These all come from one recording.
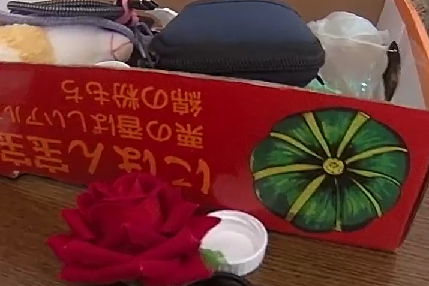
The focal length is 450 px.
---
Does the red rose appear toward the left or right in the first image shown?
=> Left.
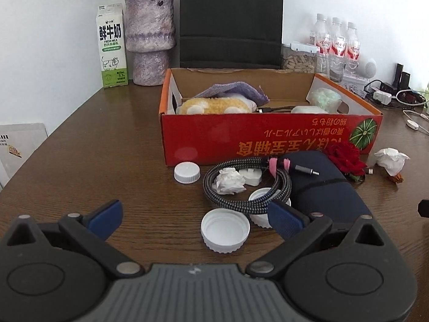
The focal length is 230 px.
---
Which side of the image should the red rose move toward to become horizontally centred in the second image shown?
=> Left.
